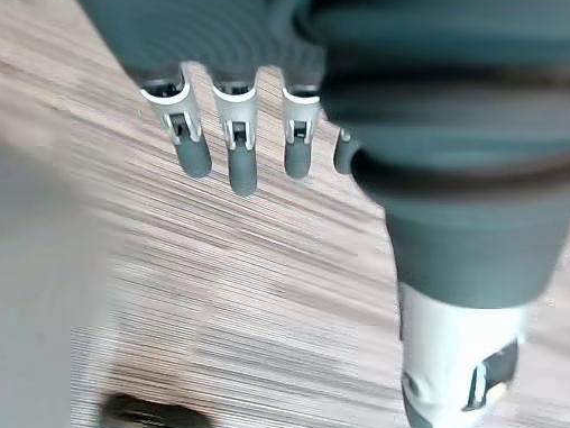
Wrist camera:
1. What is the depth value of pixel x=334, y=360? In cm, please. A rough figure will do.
60 cm
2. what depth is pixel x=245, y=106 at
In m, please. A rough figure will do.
0.15 m
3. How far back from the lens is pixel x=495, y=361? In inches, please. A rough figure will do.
4 in
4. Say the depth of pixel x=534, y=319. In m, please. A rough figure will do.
0.73 m
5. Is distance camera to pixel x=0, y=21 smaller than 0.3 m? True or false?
False
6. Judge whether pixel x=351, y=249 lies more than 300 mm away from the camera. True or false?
True
